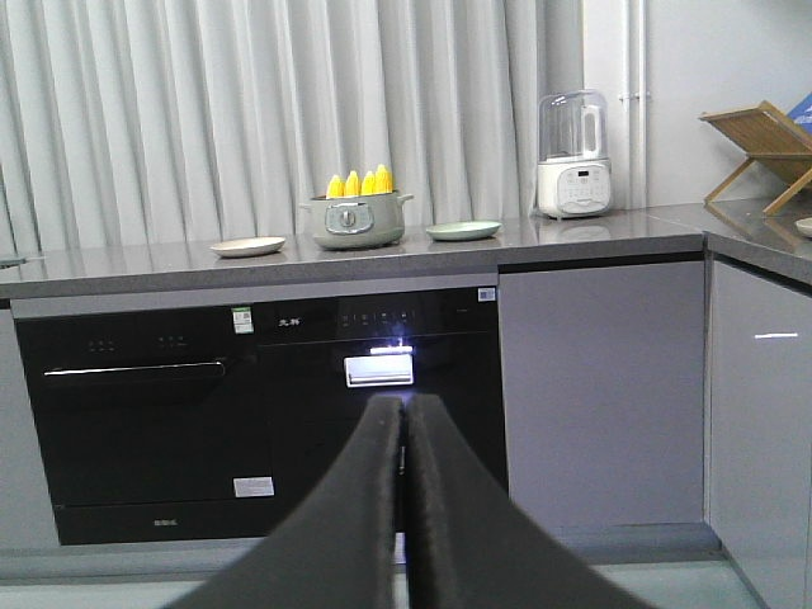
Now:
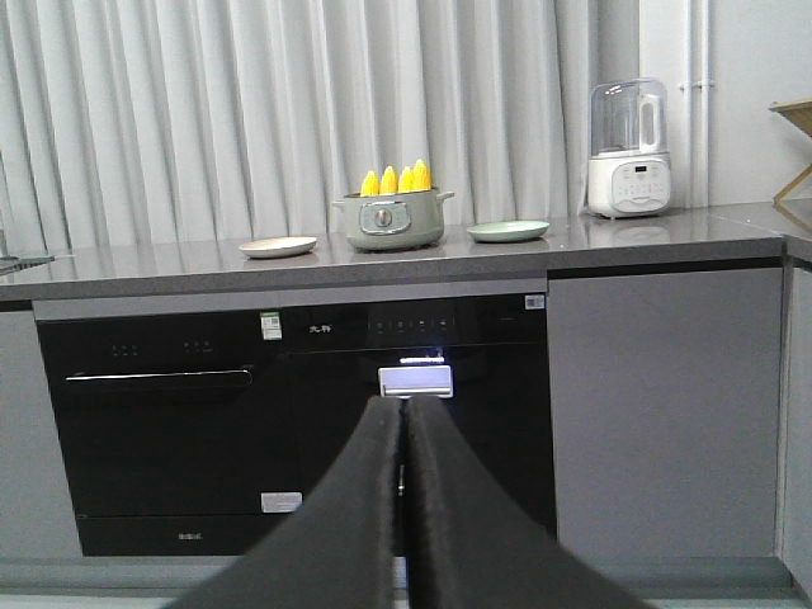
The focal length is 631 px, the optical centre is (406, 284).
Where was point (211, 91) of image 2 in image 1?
[180, 99]
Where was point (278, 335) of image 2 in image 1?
[249, 329]
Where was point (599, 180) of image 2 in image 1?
[546, 184]
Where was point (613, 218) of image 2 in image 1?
[559, 219]
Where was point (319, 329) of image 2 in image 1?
[288, 322]
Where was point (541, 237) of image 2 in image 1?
[493, 236]
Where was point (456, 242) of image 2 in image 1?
[415, 241]
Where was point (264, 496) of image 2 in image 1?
[237, 482]
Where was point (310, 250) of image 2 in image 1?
[278, 250]
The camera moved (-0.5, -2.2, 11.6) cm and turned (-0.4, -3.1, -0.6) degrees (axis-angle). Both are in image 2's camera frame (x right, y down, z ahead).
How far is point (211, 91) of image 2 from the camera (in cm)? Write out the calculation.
In image 1: (180, 99)
Lens distortion: small
Corrected for the turn = (180, 99) rotated by (0.4, 3.1, 0.6) degrees = (219, 95)
Parallax in x = 219 - 211 = 8 px, too small to triangulate
Depth by eye ≈ 194.9 cm
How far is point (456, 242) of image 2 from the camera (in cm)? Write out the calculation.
In image 1: (415, 241)
Lens distortion: small
Corrected for the turn = (415, 241) rotated by (0.4, 3.1, 0.6) degrees = (450, 237)
Parallax in x = 450 - 456 = -6 px, too small to triangulate
Depth by eye ≈ 154.6 cm
